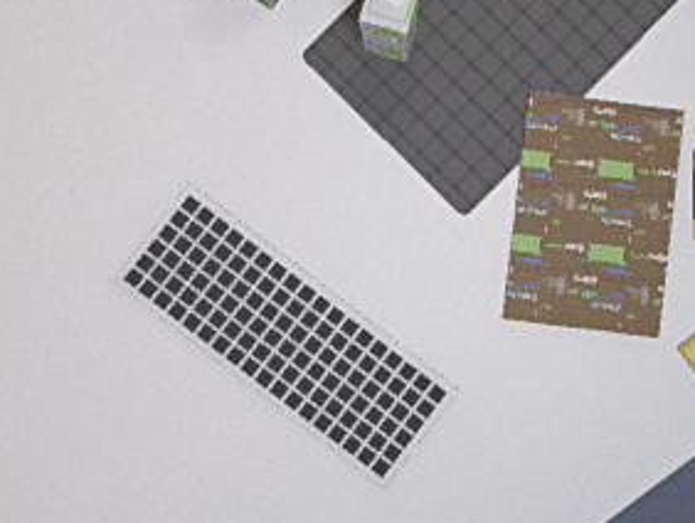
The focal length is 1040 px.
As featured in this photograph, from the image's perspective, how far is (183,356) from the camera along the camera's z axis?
3.672 feet

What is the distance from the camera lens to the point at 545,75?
1085mm

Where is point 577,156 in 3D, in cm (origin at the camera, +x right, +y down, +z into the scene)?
(24.3, -11.0, 107.3)

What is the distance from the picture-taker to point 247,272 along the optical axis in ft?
3.593

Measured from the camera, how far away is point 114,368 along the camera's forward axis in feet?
3.688

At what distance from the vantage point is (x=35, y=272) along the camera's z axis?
3.691 ft

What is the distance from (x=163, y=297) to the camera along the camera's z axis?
1101mm

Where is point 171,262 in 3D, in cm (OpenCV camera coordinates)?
(-18.1, 0.0, 109.9)

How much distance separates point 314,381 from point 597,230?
0.336m

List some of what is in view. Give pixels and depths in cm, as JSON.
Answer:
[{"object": "box", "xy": [388, 23], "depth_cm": 92.5}]

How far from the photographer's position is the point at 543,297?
3.545 feet

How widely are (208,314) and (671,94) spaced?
0.544 meters

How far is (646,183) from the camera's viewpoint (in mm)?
1070
